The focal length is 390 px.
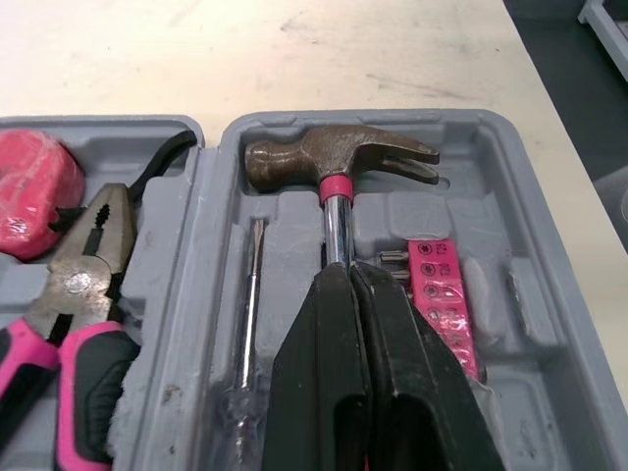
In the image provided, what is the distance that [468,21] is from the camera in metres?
0.234

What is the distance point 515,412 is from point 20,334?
0.150 meters

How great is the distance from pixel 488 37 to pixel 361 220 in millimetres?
166

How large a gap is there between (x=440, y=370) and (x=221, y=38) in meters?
0.230

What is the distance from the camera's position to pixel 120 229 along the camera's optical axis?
0.140 meters

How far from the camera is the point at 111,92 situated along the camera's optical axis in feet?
0.661

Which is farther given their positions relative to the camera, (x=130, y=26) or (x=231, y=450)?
(x=130, y=26)

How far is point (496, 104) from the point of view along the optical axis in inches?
7.65

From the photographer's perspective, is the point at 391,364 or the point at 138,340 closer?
the point at 391,364

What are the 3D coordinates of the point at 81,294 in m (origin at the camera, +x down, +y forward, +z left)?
(0.019, 0.126, 0.078)

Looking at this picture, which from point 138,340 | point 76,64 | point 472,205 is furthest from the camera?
point 76,64

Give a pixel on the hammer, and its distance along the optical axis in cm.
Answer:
(339, 162), 14.9 cm

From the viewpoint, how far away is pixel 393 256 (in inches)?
5.23

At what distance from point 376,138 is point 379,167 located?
1.1 centimetres

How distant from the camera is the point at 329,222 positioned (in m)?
0.138

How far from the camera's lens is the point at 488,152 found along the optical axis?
15.7cm

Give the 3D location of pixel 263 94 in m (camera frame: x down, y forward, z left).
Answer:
(-0.074, 0.199, 0.028)

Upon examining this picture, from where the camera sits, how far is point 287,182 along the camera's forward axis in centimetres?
15.4
